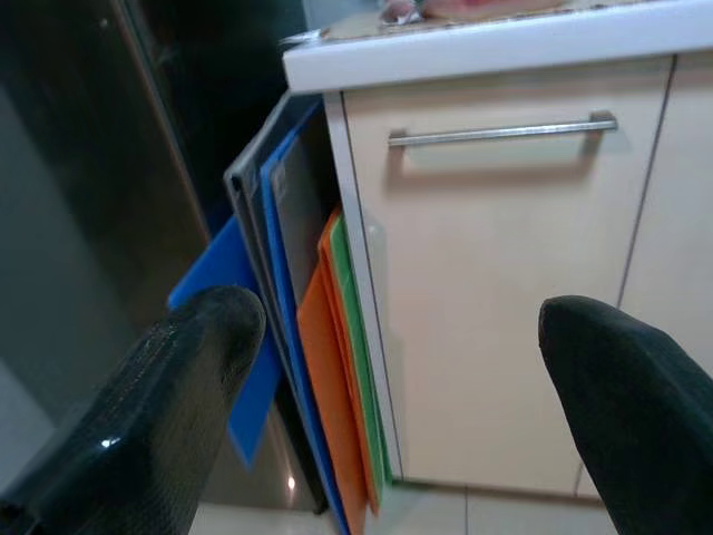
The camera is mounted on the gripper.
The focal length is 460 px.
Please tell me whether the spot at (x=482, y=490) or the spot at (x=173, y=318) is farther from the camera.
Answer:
spot at (x=482, y=490)
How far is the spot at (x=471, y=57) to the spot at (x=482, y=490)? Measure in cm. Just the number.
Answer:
76.5
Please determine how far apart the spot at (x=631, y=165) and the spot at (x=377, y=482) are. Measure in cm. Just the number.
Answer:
65.8
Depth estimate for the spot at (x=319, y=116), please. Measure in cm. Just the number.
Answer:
47.8
